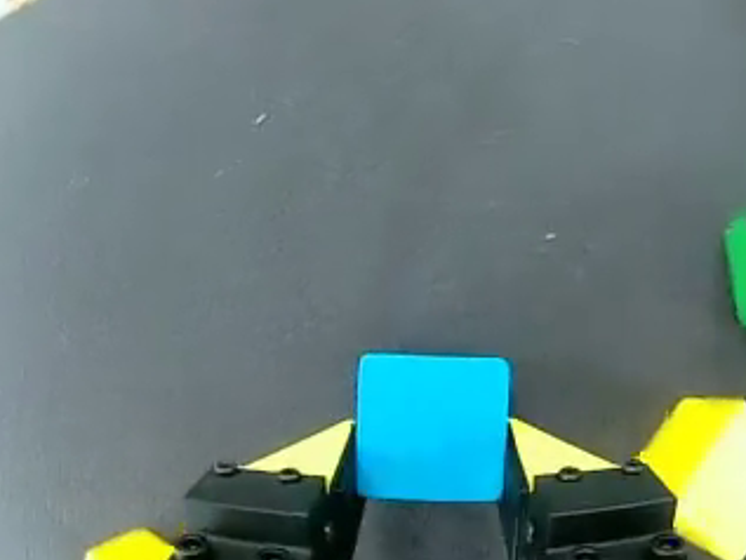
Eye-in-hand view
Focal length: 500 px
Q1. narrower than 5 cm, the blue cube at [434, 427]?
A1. yes

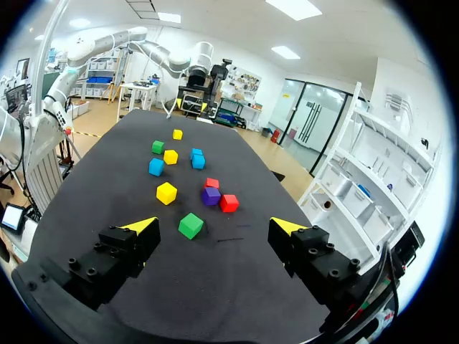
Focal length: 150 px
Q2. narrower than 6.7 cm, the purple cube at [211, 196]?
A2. yes

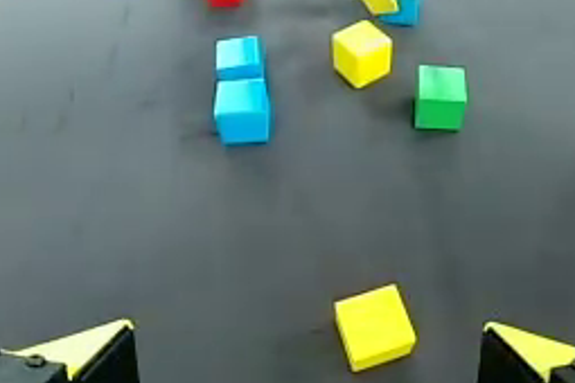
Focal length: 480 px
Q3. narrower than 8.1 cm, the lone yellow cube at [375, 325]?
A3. yes

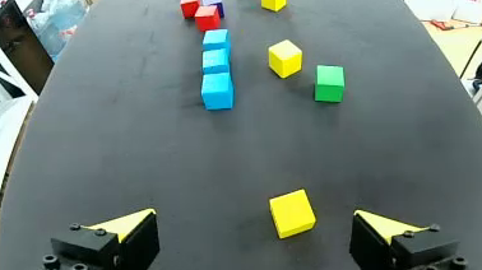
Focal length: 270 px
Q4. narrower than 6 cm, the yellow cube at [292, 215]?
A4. yes

